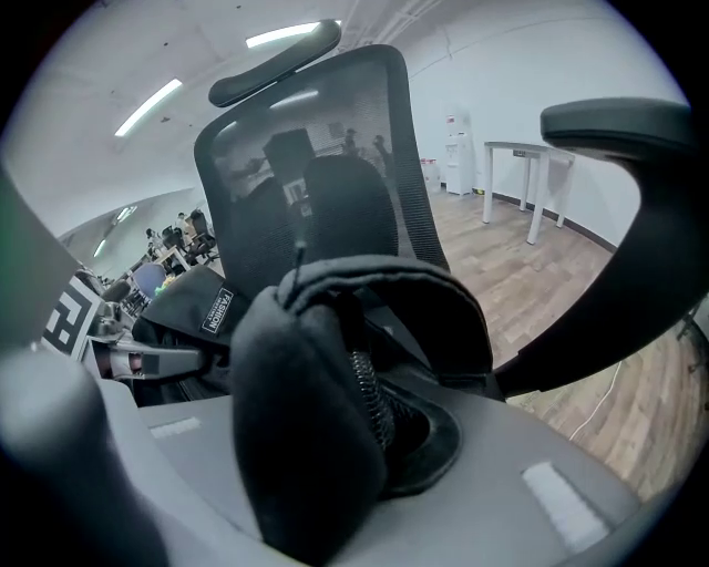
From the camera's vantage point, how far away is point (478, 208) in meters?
1.581

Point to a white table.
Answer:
(538, 197)

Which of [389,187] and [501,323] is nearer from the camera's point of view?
[389,187]

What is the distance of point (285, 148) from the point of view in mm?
245

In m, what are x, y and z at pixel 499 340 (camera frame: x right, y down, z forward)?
(0.619, 0.236, 0.561)

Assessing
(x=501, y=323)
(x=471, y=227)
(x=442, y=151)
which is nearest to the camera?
(x=501, y=323)

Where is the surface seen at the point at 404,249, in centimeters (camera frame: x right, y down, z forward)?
(8.6, -5.9, 27.0)

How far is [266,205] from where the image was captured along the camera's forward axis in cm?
27.6

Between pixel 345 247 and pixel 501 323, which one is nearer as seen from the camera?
pixel 345 247

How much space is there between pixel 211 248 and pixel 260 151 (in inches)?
137.61

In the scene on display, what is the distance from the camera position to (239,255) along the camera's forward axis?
310mm

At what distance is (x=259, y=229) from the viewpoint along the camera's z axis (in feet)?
0.953

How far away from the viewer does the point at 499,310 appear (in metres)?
0.660

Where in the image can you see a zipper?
(371,400)

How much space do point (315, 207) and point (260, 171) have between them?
13.9cm

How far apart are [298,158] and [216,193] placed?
8.06 inches

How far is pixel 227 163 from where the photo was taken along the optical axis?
0.849 ft

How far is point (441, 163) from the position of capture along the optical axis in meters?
2.193
